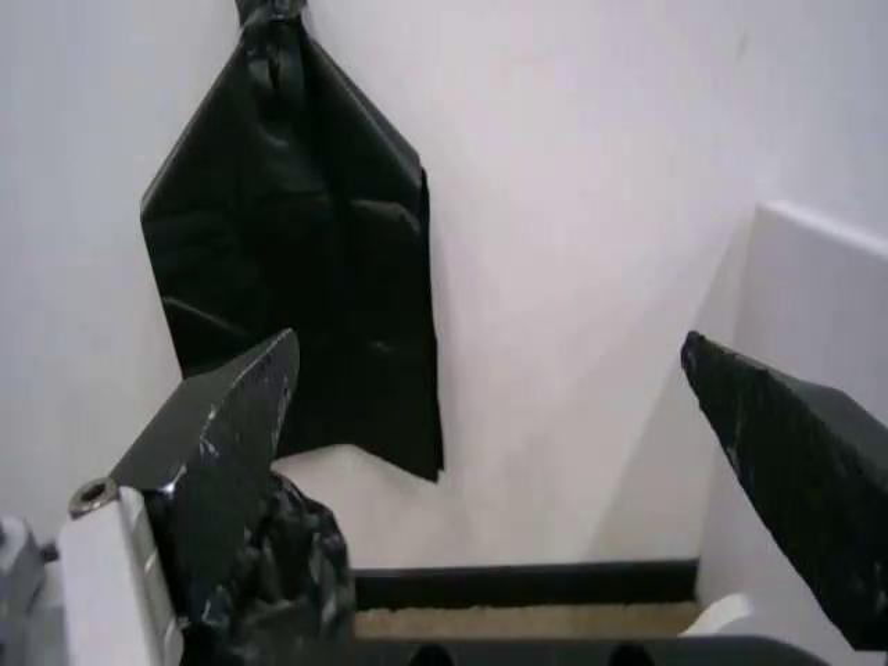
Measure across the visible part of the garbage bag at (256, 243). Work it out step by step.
True size ≈ 28.3 cm
Endpoints: (149, 250), (427, 234)
Apparent size = √((427 − 149)² + (250 − 234)²) = 278 px
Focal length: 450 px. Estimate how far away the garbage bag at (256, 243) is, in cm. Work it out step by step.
Distance from the camera = focal length × true size ÷ apparent size = 450 × 28.3 ÷ 278 = 45.8 cm
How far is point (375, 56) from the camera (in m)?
0.444
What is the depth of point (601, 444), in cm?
55.1
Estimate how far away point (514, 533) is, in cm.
59.5
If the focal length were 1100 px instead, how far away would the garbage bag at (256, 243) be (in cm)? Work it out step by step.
Distance from the camera = focal length × true size ÷ apparent size = 1100 × 28.3 ÷ 278 = 112.0 cm
